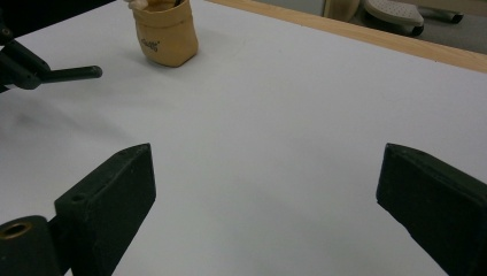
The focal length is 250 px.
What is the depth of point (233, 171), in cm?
23.0
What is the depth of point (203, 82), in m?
0.33
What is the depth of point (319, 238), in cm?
18.5
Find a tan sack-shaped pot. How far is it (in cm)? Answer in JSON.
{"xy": [167, 35], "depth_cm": 31.9}
